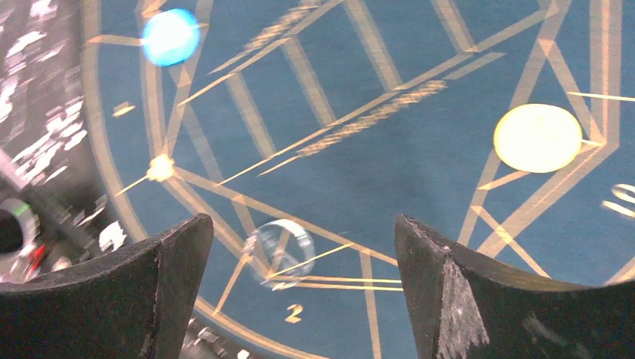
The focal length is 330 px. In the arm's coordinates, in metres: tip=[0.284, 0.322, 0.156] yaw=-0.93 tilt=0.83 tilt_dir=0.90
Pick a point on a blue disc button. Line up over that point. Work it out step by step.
Blue disc button: at (171, 36)
Spot straight below the gripper: (350, 190)
Error right in the picture ≈ -0.172 m
Error up in the picture ≈ 0.144 m
Picture right, in the arm's axes = (cos(yaw), sin(yaw)) = (cos(-0.93), sin(-0.93)) = (0.598, -0.802)
Picture up, in the arm's axes = (-sin(yaw), cos(yaw)) = (0.802, 0.598)
Move = error right × picture right + error up × picture up = -0.172 × (0.598, -0.802) + 0.144 × (0.802, 0.598) = (0.013, 0.224) m
Goal = tip + move = (0.284, 0.322) + (0.013, 0.224) = (0.297, 0.546) m
Distance to move = √(0.013² + 0.224²) = 0.224 m
Lined up already (within 0.02 m)? 0.224 ≥ 0.02, so no
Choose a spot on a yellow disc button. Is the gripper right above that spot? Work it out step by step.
Yellow disc button: at (538, 137)
Spot straight below the gripper: (350, 190)
Error right in the picture ≈ 0.142 m
Error up in the picture ≈ 0.043 m
Picture right, in the arm's axes = (cos(yaw), sin(yaw)) = (cos(-0.93), sin(-0.93)) = (0.598, -0.802)
Picture up, in the arm's axes = (-sin(yaw), cos(yaw)) = (0.802, 0.598)
Move = error right × picture right + error up × picture up = 0.142 × (0.598, -0.802) + 0.043 × (0.802, 0.598) = (0.119, -0.088) m
Goal = tip + move = (0.284, 0.322) + (0.119, -0.088) = (0.403, 0.234) m
Distance to move = √(0.119² + (-0.088)²) = 0.148 m
Lined up (within 0.02 m)? 0.148 ≥ 0.02, so no
